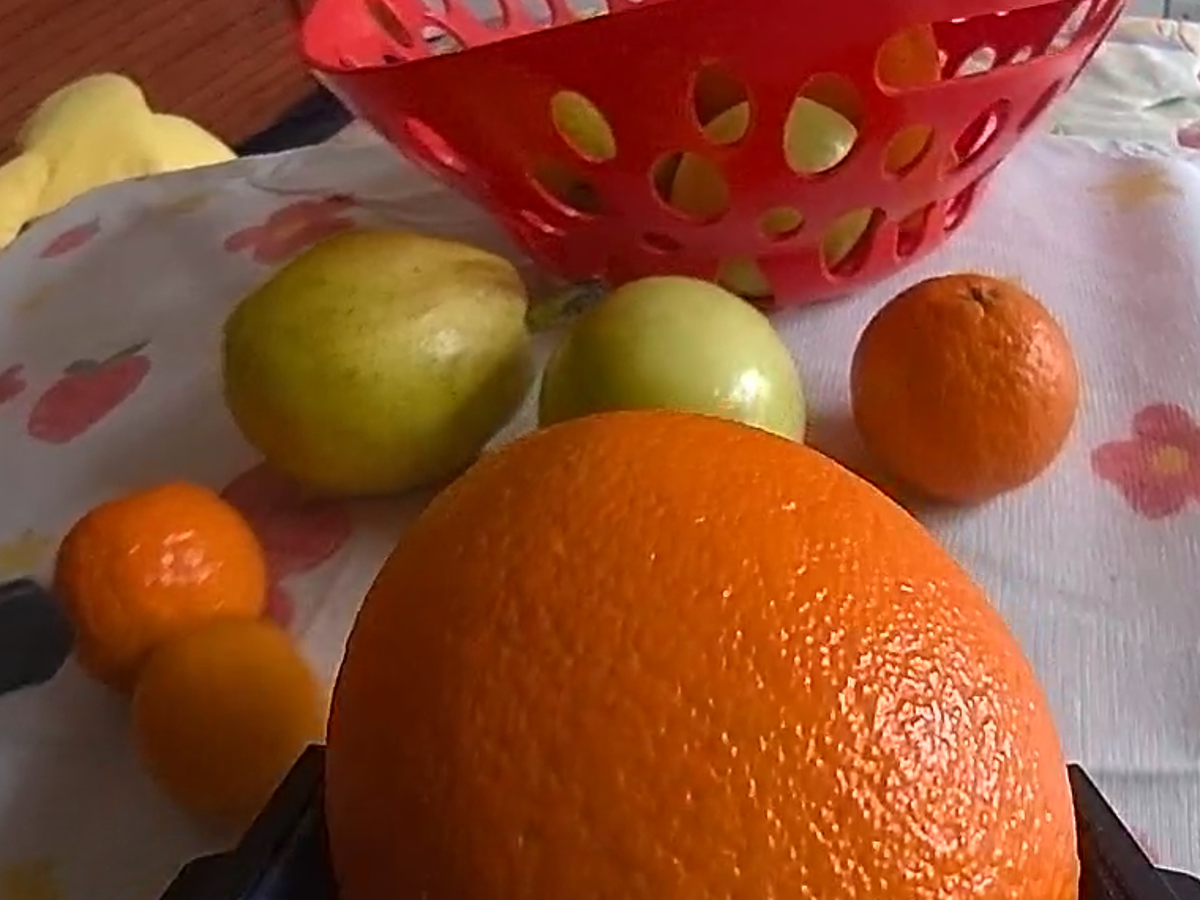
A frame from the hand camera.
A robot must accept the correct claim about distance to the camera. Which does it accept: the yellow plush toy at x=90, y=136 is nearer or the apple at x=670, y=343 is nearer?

the apple is nearer

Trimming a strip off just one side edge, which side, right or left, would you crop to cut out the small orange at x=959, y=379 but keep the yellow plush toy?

right

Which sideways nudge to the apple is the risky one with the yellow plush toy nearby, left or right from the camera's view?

left

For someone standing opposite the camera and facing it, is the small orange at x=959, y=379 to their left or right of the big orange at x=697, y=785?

left

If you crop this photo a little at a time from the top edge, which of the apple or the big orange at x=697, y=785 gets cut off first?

the apple

